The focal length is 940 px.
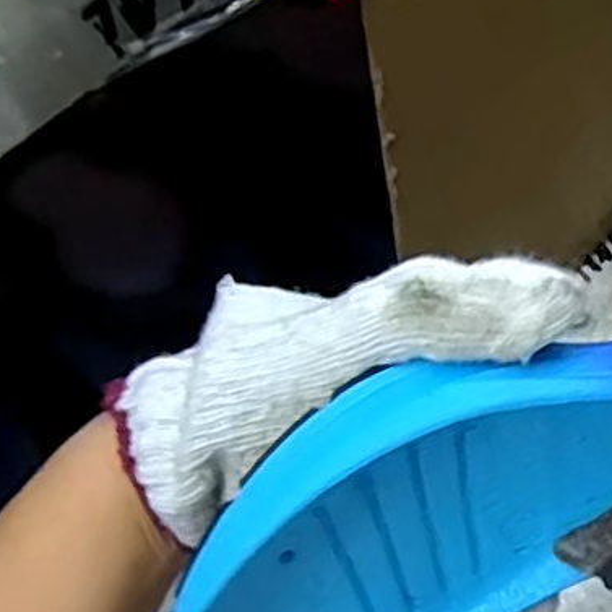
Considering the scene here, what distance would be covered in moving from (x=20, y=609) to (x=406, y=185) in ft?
0.789

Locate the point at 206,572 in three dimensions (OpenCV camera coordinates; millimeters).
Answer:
(-24, 64, 225)

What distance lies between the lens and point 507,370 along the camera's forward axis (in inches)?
8.99

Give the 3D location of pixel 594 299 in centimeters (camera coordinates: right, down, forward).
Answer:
(18.8, -0.5, 60.0)

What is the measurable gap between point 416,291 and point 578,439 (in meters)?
0.065

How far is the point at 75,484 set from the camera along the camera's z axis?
26.6cm

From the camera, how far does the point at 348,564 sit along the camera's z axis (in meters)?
0.252

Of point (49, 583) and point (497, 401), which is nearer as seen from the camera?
point (497, 401)

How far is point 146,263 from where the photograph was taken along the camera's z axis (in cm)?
57.2

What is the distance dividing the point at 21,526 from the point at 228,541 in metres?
0.070

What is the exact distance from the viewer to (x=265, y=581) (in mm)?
239

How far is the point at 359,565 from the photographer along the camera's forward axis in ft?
0.833

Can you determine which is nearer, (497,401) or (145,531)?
(497,401)

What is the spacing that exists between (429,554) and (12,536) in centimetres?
11.4

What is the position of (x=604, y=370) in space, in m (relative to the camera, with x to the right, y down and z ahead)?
(0.075, 0.016, 0.230)

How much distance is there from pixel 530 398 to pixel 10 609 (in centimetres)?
14.6

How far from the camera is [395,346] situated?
228 millimetres

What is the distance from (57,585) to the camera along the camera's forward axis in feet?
0.834

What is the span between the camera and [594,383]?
22.7 cm

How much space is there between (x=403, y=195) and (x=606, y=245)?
9.74 inches
